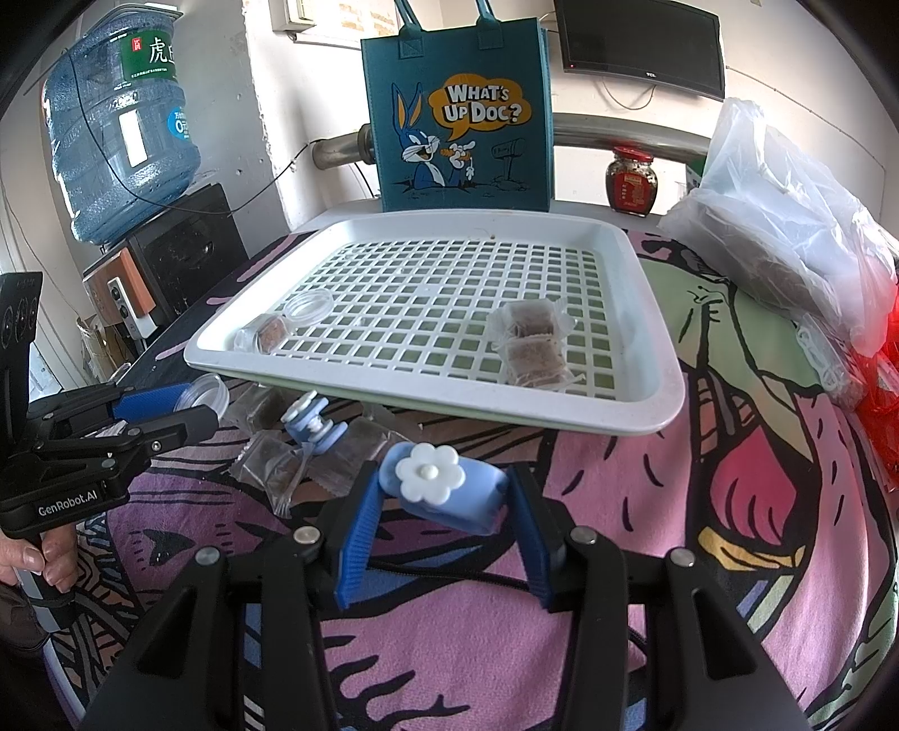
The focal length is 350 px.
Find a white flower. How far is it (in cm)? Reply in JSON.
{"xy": [428, 473], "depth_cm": 10.6}
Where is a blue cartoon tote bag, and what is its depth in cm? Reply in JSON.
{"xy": [460, 112], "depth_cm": 36.9}
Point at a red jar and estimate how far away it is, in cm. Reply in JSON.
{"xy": [632, 184], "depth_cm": 38.2}
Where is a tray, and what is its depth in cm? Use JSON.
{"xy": [416, 283], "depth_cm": 26.8}
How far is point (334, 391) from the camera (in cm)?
15.4
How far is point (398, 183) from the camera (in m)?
0.454
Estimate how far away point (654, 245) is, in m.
0.312
